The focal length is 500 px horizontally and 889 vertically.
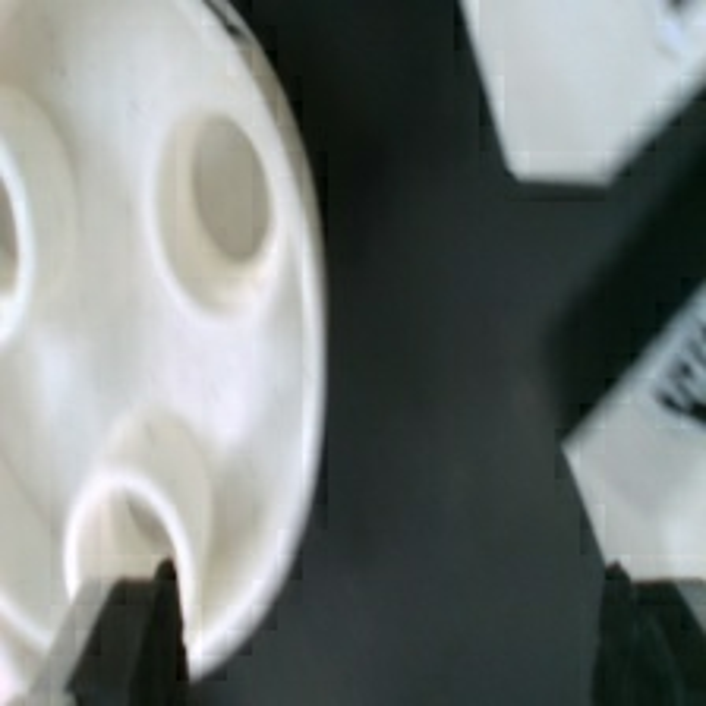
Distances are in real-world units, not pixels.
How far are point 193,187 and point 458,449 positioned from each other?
91 millimetres

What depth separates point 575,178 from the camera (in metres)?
0.145

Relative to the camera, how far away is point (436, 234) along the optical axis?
147 mm

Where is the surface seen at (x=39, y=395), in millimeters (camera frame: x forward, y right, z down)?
(150, -96, 8)

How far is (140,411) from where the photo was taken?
0.152 metres

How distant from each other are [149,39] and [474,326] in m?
0.102

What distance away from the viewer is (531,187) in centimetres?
14.6

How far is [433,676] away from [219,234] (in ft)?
0.357

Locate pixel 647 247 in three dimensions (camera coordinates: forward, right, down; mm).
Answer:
(149, 86, -17)

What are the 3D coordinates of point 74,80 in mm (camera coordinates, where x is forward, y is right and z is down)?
(137, -78, -41)

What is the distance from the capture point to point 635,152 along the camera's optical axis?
0.144m

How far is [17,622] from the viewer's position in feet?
0.459

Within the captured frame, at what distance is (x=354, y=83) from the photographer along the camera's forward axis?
0.140 m

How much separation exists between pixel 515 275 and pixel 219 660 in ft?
0.393

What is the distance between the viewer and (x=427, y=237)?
14.7cm

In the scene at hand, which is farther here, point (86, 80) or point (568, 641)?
point (568, 641)

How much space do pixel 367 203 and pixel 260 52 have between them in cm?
3.8

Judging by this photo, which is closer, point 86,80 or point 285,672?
point 86,80

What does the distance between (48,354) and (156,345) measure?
32 mm

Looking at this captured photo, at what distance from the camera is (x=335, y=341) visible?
0.498 ft

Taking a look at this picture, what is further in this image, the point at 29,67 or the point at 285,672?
the point at 285,672
